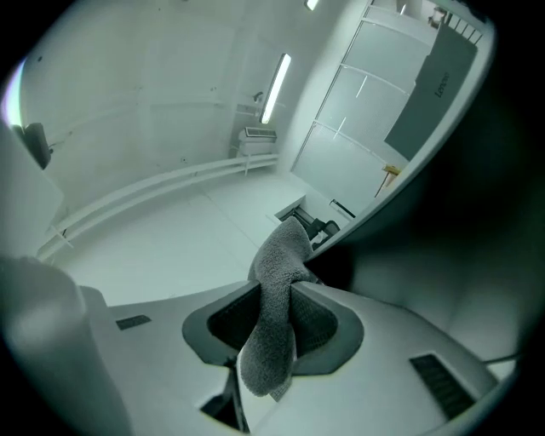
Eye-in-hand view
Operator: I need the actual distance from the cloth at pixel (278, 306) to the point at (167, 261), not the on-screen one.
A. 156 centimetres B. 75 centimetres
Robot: A.
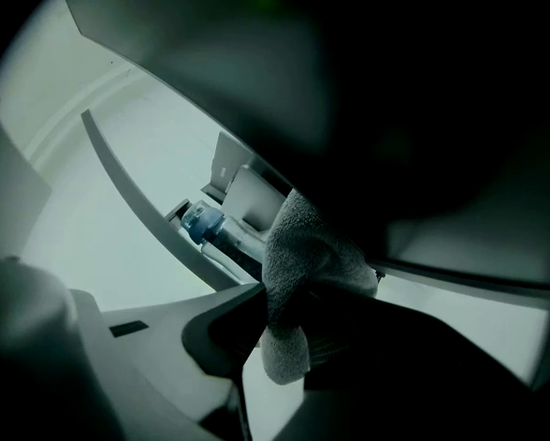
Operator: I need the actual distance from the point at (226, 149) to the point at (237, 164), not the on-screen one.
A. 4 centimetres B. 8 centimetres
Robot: B.
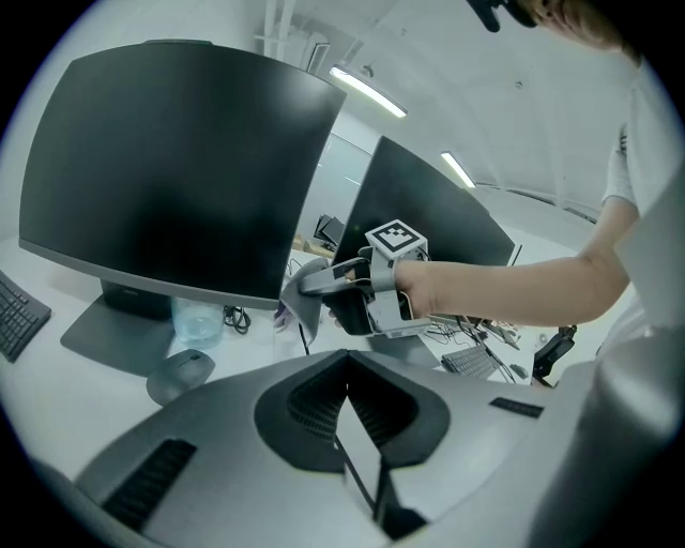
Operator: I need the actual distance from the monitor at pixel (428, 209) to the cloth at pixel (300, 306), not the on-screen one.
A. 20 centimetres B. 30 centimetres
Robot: B.
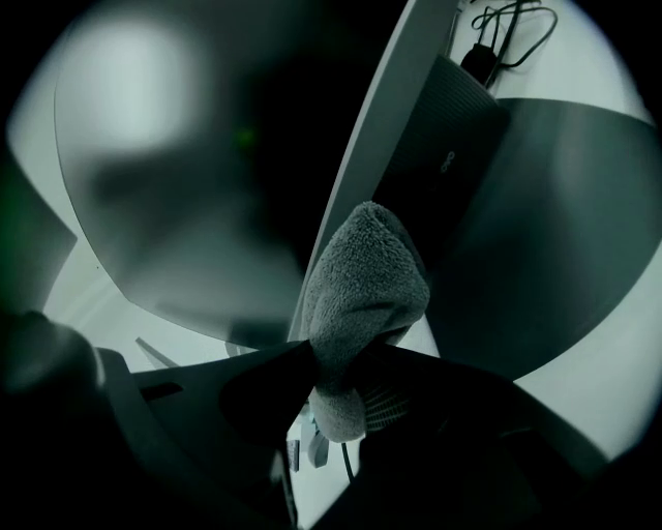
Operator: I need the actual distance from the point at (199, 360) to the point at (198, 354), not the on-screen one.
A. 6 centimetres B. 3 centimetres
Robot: A.
